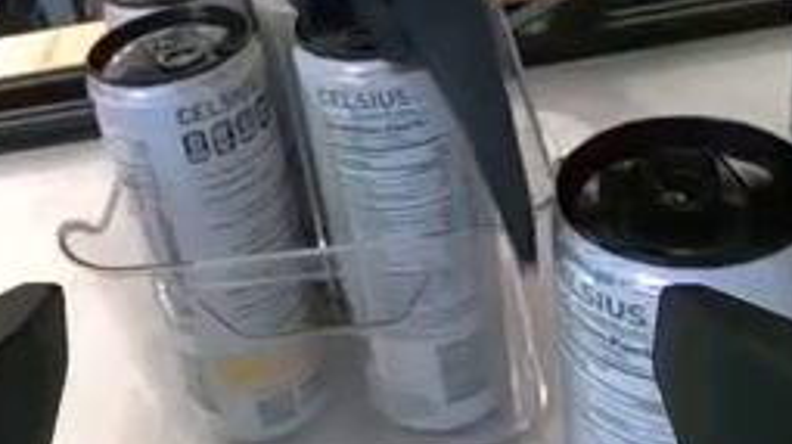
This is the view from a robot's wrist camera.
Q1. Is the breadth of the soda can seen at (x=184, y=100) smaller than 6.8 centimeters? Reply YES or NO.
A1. YES

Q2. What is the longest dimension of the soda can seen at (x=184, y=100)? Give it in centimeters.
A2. 16.0 centimeters

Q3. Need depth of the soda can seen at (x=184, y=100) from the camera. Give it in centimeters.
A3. 31.1 centimeters

